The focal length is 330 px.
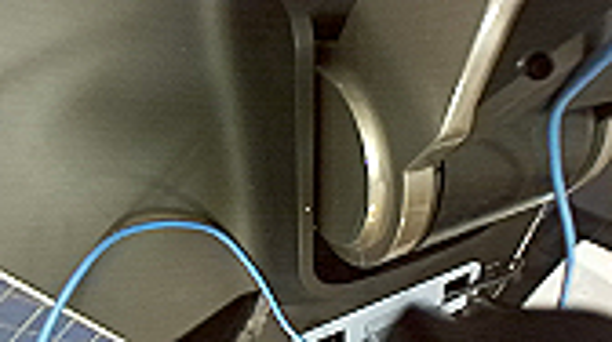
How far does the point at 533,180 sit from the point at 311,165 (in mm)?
119

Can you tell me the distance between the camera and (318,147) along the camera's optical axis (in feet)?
0.596

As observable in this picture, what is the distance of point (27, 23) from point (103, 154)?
0.063 m

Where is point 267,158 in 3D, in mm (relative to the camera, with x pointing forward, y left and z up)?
(190, 20, 13)

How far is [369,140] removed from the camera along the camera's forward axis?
0.145 meters

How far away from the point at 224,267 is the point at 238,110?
103mm

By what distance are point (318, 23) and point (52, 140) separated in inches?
6.75

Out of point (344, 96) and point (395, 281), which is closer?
point (344, 96)

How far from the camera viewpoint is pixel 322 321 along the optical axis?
0.273 m

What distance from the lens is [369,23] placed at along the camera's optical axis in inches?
5.50

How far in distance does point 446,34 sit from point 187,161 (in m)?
0.142

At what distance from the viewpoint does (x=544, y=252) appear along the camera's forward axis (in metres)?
0.767

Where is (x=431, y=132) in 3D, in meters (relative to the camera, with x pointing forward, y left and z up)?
(0.127, -0.051, 0.018)

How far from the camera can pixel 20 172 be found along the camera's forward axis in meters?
0.154

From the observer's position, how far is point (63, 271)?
6.88 inches

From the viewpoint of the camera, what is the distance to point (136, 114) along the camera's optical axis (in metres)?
0.168

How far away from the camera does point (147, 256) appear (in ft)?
0.627

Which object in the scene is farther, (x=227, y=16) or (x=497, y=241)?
(x=497, y=241)

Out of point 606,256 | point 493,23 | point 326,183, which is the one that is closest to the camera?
point 493,23

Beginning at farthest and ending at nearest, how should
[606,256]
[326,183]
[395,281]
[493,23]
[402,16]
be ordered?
[606,256] > [395,281] > [326,183] > [402,16] > [493,23]

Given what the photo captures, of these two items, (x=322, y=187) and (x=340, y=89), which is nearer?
(x=340, y=89)

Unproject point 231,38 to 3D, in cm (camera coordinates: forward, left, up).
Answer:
(17.2, 3.7, 7.5)

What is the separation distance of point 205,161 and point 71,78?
0.075 m
